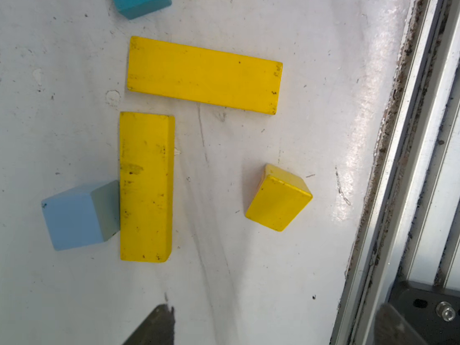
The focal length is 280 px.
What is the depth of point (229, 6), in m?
0.17
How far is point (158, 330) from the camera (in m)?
0.08
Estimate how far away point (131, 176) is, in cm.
17.1
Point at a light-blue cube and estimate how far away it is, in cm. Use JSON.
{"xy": [80, 217], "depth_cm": 15.8}
